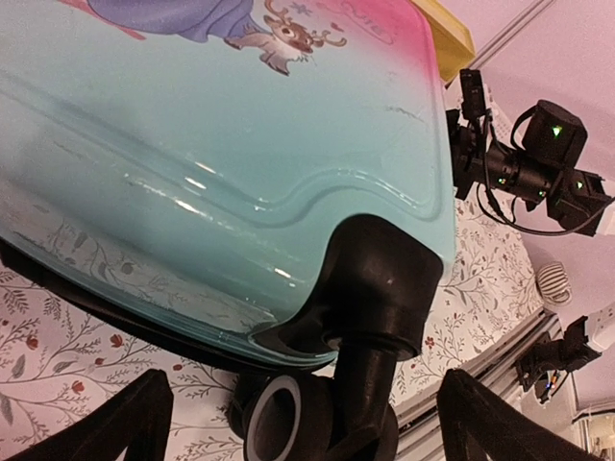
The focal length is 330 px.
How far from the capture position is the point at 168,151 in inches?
3.75

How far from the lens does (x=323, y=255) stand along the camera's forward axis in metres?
0.109

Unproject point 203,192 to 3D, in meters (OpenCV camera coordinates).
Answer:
(-0.031, -0.010, 0.098)

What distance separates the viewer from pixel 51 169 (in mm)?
79

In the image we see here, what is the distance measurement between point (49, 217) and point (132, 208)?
3.6 cm

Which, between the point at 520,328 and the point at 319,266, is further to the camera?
the point at 520,328

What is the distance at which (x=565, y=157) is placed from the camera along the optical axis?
28.5 centimetres

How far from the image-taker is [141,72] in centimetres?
9.9

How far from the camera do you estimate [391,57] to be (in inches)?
7.61

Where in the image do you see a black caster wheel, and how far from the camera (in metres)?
(288, 423), 0.121 metres

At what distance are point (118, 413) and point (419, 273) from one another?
116 mm

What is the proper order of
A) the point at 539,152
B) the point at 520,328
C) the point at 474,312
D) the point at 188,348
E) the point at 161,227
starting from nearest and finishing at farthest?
the point at 161,227 → the point at 188,348 → the point at 539,152 → the point at 474,312 → the point at 520,328

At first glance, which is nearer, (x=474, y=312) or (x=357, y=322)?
(x=357, y=322)

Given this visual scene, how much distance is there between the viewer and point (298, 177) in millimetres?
115

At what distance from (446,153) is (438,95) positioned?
0.198 ft

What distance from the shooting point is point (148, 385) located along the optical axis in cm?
8.0

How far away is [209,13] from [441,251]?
0.155m

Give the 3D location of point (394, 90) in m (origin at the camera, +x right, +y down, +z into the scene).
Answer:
(0.052, -0.078, 0.173)
